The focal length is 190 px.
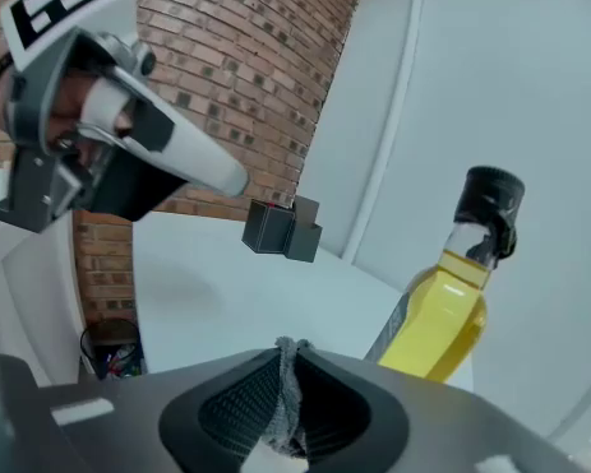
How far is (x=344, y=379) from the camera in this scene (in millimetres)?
65

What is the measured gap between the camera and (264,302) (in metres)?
0.269

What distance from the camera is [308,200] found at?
530 mm

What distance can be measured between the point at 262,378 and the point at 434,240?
0.575m

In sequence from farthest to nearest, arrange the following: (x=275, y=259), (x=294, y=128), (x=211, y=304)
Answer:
(x=294, y=128) > (x=275, y=259) > (x=211, y=304)

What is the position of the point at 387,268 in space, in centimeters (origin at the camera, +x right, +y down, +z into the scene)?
(29.5, 9.8, 57.4)

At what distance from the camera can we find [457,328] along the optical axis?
0.075 metres

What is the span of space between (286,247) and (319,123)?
26.64 inches

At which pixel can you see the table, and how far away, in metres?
(193, 297), 0.222 metres

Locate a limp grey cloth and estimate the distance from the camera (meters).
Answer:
(285, 398), 0.087 meters

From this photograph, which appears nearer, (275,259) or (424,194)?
(275,259)

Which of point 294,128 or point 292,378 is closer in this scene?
point 292,378

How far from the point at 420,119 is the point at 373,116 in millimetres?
180

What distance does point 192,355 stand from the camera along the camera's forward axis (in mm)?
143

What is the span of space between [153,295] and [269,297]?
164mm

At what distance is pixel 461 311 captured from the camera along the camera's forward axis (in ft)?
0.250

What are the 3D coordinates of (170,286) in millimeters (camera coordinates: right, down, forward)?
(-169, 64, 225)

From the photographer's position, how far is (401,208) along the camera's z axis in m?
0.558

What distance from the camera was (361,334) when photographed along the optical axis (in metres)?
0.257
